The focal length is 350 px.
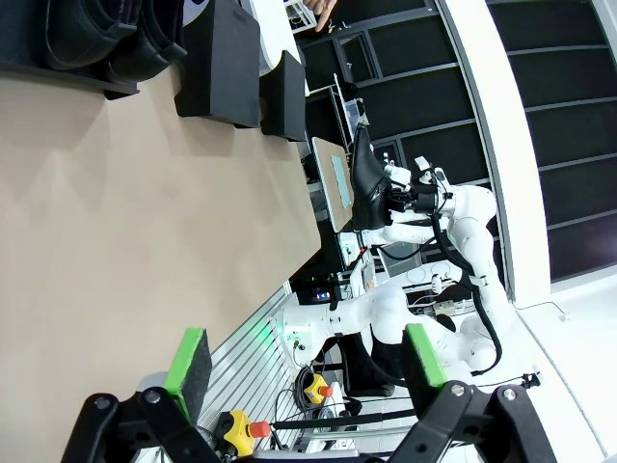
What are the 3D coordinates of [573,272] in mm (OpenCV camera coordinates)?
(3668, 492, 3833)

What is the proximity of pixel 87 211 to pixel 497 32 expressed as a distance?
15.710 feet

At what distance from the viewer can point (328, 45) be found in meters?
4.45

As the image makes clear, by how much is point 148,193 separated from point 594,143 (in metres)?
5.03

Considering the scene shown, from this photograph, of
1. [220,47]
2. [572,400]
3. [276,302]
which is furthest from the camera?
[572,400]

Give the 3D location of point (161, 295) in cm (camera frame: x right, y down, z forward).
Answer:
(-19.2, 7.7, 42.8)

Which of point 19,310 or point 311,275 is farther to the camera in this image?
point 311,275

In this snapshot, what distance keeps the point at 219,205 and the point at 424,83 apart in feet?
14.39

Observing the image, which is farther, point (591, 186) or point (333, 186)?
point (591, 186)

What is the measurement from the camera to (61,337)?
0.27 meters

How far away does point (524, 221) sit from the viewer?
388.5 cm

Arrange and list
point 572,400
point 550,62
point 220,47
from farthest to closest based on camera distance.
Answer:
point 550,62 > point 572,400 > point 220,47

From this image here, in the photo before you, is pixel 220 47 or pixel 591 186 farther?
pixel 591 186

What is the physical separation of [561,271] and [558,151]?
5.298 ft

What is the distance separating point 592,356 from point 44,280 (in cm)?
403.6

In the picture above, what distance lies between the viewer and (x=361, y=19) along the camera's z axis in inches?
161.49

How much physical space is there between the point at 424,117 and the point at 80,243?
15.217ft

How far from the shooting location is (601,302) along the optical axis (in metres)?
3.23

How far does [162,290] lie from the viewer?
43.2cm

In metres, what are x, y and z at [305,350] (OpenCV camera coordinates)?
(-0.008, 0.365, 1.084)

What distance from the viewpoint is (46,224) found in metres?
0.28

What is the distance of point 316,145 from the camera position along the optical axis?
2132mm

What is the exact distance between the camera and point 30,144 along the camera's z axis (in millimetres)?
262
